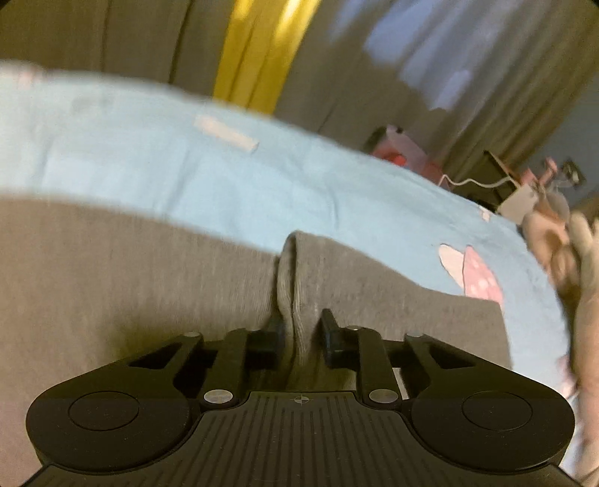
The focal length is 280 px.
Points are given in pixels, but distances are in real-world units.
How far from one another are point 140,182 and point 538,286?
2.505 feet

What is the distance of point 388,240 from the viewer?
0.315 m

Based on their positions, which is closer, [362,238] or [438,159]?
[362,238]

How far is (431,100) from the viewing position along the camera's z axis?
1.043 meters

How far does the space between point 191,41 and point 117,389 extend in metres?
1.129

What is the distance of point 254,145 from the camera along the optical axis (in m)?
0.311

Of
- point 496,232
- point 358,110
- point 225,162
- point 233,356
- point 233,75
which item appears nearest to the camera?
point 233,356

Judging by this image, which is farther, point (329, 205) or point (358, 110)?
point (358, 110)

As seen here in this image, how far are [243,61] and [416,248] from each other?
927 mm

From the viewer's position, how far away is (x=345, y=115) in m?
1.090

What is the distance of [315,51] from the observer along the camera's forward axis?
2.715 ft

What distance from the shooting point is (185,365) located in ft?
0.244

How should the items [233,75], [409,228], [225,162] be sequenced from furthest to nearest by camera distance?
[233,75]
[409,228]
[225,162]

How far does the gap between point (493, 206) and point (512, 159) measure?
0.475m

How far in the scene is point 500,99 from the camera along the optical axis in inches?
37.50

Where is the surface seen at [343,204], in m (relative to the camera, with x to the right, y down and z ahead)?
(0.051, -0.052, 0.318)

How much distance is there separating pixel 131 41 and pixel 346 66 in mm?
818

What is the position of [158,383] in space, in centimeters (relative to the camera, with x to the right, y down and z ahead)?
(-3.7, 3.5, 6.2)

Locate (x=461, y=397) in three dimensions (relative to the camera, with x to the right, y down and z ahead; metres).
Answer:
(0.041, 0.037, 0.055)

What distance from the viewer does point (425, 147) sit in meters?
1.220

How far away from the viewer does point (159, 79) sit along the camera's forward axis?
2.698 ft

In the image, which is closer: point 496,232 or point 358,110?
point 496,232

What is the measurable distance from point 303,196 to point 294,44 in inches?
33.23
